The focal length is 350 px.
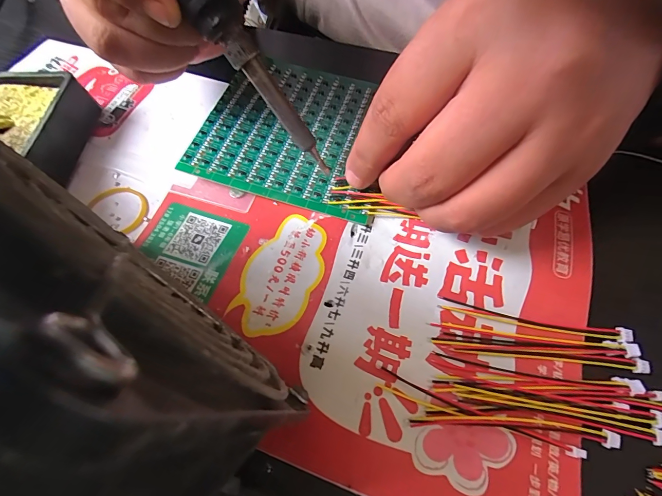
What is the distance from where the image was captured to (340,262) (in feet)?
0.519

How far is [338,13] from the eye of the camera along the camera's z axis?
0.275 metres

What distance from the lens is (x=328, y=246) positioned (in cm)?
16.2

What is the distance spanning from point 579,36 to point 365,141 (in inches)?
2.85

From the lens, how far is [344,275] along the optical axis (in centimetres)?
15.5

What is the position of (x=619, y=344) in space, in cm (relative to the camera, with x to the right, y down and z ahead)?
(11.2, 3.8, 13.5)

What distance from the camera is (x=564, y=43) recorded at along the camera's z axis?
93mm

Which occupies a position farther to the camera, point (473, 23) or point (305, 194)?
point (305, 194)

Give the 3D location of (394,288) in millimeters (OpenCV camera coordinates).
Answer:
(28, 18, 151)

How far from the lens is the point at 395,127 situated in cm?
12.6

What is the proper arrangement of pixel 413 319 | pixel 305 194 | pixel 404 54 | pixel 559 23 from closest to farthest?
1. pixel 559 23
2. pixel 404 54
3. pixel 413 319
4. pixel 305 194

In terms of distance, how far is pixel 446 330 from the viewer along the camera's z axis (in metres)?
0.140

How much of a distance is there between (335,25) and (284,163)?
174mm

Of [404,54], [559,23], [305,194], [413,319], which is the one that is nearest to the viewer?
[559,23]

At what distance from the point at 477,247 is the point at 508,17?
87 millimetres

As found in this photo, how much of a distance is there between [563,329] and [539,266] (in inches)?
1.06

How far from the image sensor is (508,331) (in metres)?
0.141

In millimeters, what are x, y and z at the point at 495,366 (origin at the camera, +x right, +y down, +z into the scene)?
(64, 46, 135)

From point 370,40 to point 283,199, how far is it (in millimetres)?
182

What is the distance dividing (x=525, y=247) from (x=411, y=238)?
0.048 m

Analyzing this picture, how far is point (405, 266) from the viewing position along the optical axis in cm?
15.5

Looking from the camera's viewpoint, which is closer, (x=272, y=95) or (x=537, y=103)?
(x=537, y=103)

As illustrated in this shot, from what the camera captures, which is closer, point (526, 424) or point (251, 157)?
point (526, 424)
